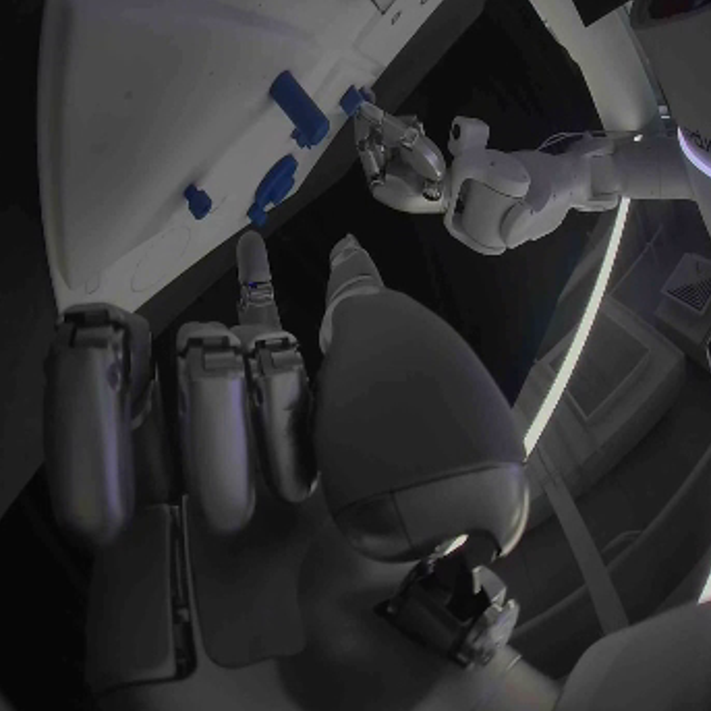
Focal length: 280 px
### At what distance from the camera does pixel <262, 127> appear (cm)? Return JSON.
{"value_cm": 15.8}

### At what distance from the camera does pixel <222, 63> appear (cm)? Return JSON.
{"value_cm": 7.9}

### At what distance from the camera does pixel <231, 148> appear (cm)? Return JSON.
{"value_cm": 14.2}

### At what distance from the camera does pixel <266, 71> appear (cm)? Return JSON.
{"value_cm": 10.7}

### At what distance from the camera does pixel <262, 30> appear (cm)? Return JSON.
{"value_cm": 8.2}

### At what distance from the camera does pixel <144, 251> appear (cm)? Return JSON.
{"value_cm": 15.5}

